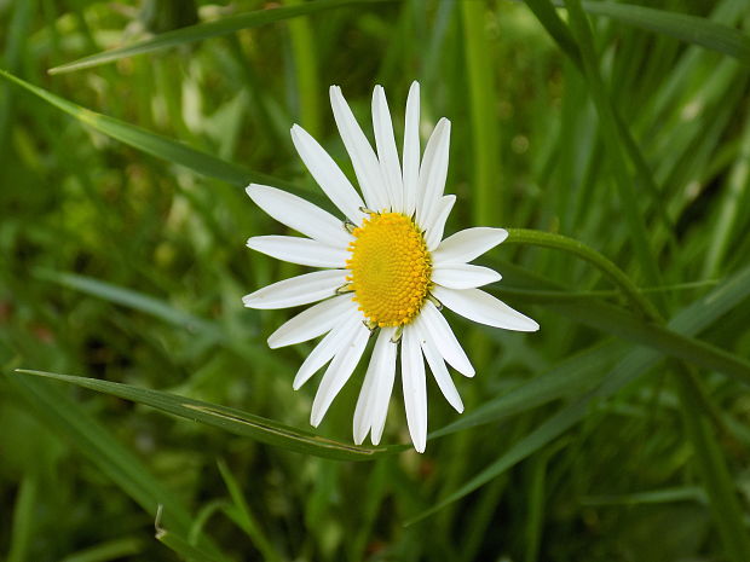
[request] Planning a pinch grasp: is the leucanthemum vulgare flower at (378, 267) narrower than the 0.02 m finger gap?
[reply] No
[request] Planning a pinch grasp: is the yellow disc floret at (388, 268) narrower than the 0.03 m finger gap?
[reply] Yes
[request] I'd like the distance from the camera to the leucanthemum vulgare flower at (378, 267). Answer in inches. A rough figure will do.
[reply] The depth is 7 in.
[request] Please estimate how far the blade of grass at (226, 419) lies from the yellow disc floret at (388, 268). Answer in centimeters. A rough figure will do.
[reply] Best guess: 3 cm.
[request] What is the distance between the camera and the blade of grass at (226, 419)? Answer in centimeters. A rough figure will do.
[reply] 15 cm.
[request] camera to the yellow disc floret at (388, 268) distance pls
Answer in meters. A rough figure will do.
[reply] Estimated at 0.16 m.
